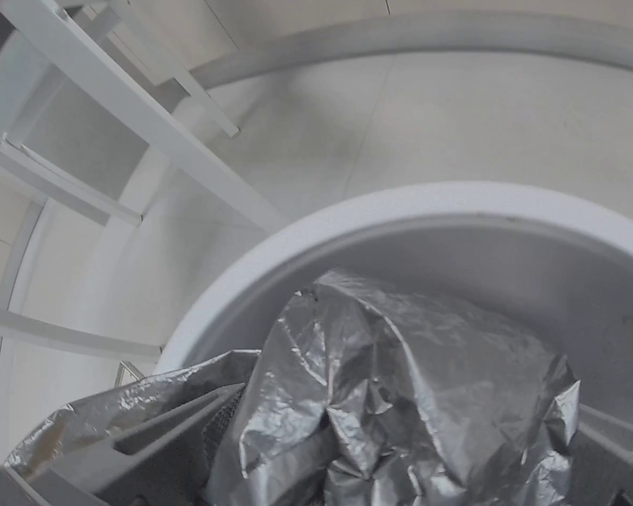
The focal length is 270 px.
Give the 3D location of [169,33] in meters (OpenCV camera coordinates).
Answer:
(-0.413, -0.560, 0.572)

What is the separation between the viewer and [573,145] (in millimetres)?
272

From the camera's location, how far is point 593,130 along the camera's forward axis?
26.0 centimetres

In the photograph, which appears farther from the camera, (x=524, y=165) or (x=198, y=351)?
(x=524, y=165)

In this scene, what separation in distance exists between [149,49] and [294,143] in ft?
1.101

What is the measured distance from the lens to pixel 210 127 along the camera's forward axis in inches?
27.37

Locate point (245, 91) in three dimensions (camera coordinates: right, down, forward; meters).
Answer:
(-0.210, -0.441, 0.702)

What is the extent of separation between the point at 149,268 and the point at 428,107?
0.638 metres

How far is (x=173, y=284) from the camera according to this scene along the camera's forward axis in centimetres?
51.0

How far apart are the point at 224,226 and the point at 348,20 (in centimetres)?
45.7

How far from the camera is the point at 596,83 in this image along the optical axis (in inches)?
10.88

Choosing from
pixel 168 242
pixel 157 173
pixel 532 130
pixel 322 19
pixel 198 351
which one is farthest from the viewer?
pixel 157 173

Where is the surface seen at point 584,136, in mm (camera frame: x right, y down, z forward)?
(387, -178, 266)

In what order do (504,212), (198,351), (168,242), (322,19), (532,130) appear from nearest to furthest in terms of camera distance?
(504,212) → (198,351) → (532,130) → (322,19) → (168,242)

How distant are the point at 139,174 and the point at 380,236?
3.076 feet

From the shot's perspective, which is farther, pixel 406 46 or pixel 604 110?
pixel 406 46

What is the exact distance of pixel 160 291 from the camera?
0.521 m

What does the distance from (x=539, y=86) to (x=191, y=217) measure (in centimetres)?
70.8

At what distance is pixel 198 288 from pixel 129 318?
0.729ft

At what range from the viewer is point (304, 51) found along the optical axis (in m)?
0.605

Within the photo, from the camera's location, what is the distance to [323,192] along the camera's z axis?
0.431 meters

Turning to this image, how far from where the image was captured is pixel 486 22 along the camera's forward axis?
36.0 centimetres
